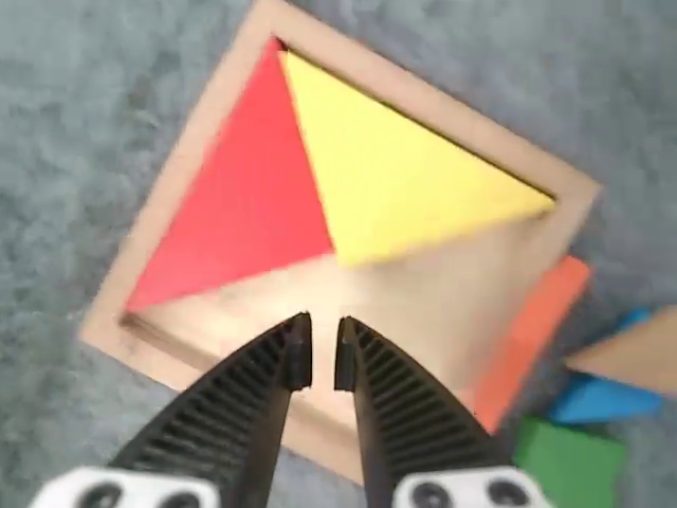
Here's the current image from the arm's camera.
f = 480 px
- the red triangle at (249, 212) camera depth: 6.0 in.
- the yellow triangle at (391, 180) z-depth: 5.9 in.
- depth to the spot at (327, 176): 5.9 in.
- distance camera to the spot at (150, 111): 6.2 in.
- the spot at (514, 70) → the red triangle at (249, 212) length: 3.8 in.
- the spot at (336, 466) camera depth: 6.1 in.
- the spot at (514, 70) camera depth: 6.1 in.
